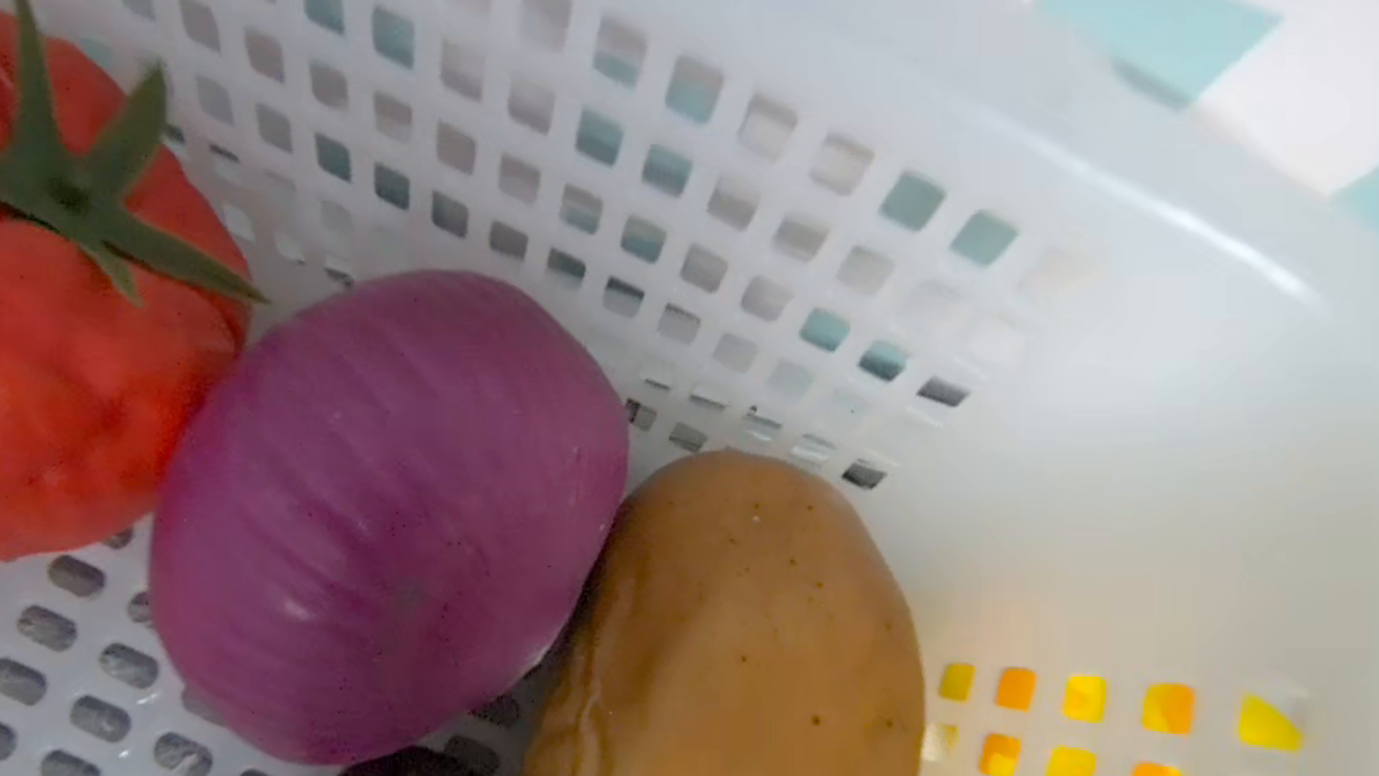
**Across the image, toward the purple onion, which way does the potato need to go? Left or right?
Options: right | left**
left

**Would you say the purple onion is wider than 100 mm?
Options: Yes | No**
No

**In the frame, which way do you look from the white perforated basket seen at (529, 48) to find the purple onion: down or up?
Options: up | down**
down

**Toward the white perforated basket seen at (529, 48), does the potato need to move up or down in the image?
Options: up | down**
up

